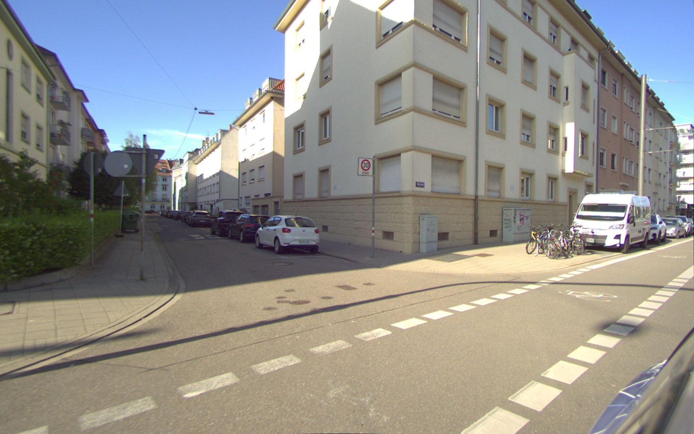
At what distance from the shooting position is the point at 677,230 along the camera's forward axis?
82.8 feet

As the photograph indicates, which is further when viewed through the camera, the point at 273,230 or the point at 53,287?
the point at 273,230

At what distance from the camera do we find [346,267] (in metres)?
10.2

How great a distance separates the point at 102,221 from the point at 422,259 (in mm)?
11414

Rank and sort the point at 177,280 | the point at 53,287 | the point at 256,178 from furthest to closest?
the point at 256,178 > the point at 177,280 > the point at 53,287

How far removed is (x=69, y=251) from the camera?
24.2ft

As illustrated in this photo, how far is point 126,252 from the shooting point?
12.6 meters

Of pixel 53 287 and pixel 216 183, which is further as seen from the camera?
pixel 216 183

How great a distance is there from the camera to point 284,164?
2512 cm

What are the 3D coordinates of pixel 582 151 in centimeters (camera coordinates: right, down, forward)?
(1545, -378, 2310)

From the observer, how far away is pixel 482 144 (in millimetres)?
16324

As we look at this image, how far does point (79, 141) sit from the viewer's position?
134 ft

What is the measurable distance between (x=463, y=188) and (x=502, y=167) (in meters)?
3.80

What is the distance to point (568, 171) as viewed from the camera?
2333 cm

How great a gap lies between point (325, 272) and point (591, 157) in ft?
77.2

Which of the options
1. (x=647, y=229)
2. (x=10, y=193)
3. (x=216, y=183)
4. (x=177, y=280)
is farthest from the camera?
(x=216, y=183)

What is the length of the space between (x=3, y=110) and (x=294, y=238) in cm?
1773

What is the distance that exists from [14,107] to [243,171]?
2449 centimetres

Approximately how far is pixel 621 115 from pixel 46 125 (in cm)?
4696

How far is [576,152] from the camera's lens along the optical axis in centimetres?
2248

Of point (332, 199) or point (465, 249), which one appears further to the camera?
point (332, 199)

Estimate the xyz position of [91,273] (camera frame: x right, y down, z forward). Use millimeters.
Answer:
(-5777, 1353, 8256)

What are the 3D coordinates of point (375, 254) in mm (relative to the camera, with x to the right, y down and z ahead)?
(1196, 1442, 12849)
